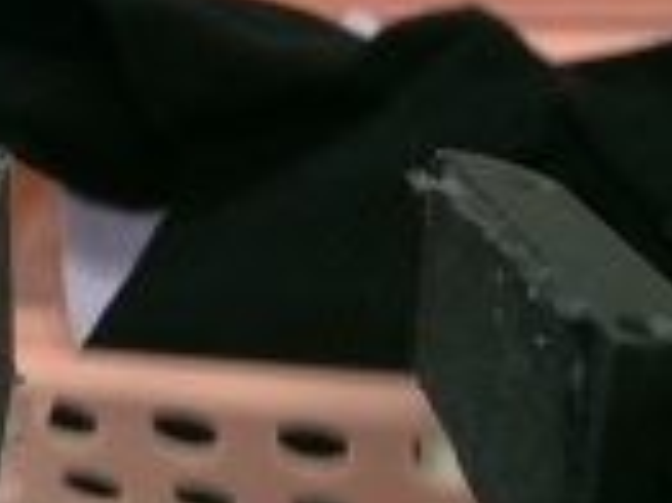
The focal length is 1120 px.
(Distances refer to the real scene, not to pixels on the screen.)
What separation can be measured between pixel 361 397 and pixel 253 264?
0.083m

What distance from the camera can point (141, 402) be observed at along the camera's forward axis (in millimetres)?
125

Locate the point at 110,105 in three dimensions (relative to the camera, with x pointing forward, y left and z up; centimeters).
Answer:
(22.4, 4.6, 3.0)

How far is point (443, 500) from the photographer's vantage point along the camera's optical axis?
5.10 inches

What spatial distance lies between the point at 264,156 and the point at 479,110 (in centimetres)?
4.1

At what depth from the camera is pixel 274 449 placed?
12.8 centimetres

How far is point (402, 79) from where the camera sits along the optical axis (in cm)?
21.7

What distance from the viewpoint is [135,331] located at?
197 mm

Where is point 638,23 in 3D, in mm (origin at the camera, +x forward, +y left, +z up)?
(301, -76, 59)

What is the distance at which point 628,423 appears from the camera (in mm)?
71

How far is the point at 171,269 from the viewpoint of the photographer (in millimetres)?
204

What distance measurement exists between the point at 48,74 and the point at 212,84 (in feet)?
0.120

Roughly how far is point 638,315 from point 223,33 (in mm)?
155

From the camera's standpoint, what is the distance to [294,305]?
0.190 m

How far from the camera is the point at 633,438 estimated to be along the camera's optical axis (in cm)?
7.1

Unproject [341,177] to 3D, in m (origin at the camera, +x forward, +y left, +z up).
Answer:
(0.206, 0.000, 0.014)
